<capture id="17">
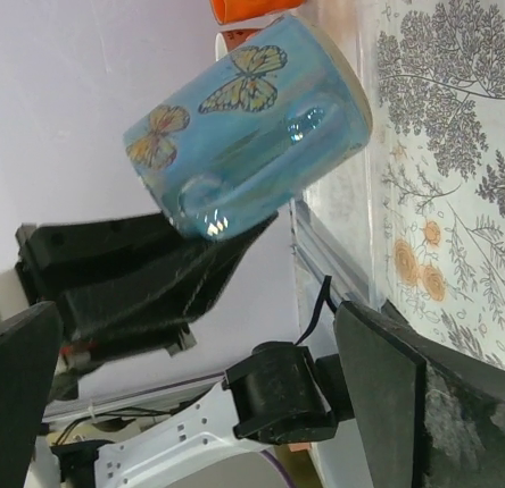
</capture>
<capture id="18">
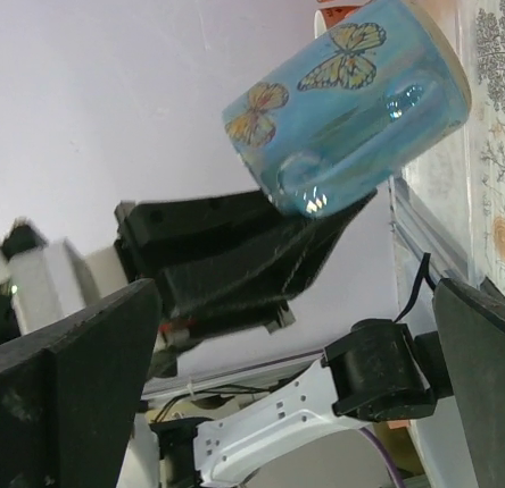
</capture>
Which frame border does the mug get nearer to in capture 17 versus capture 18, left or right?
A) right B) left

B

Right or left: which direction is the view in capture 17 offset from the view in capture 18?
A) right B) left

A

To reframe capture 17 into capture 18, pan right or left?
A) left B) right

A

